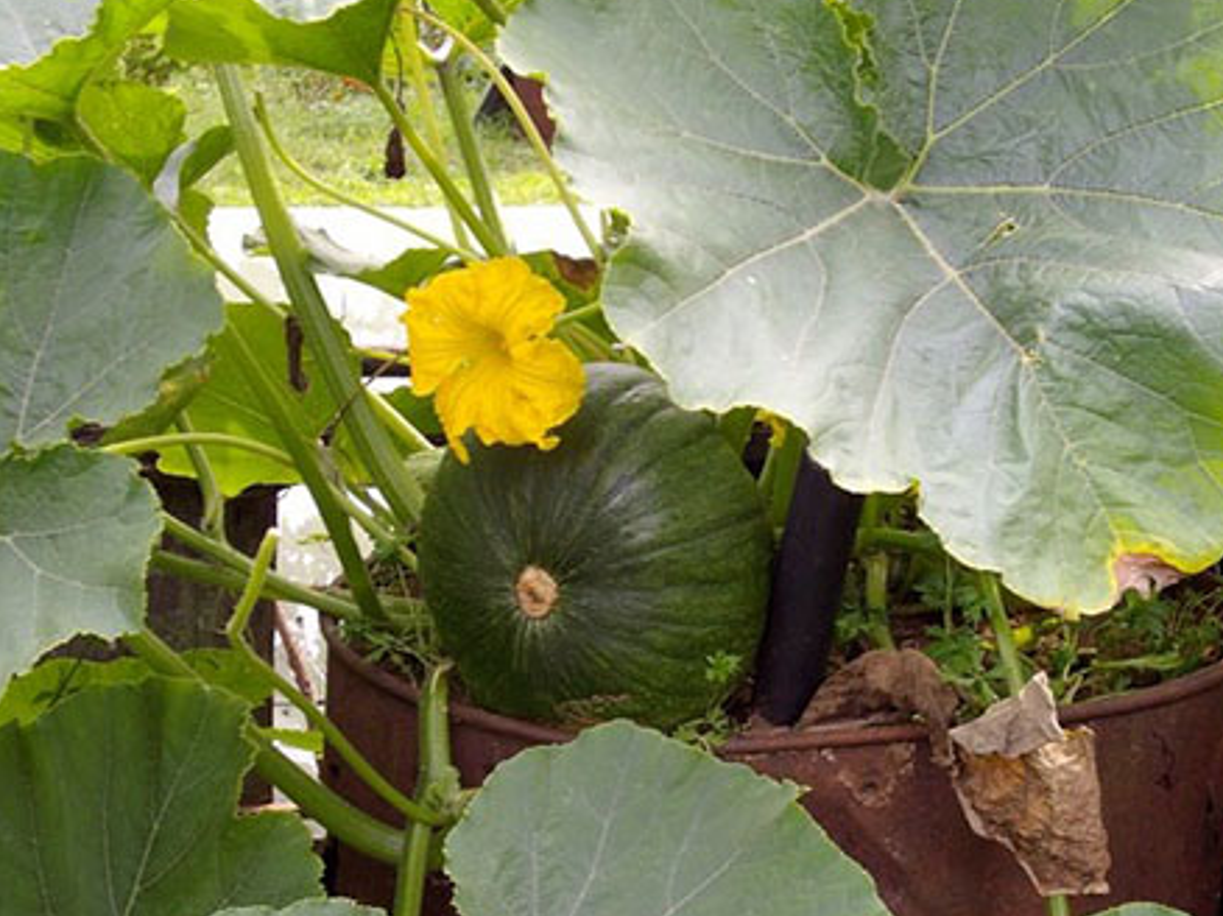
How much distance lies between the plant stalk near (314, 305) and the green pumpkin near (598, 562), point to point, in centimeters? 29.0 centimeters
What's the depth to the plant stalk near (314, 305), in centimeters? 221.8 centimeters
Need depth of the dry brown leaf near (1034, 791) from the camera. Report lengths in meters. 1.957 meters
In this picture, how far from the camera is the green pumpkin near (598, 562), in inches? 81.9 inches
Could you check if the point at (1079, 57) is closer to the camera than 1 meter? no
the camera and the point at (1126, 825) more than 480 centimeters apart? no
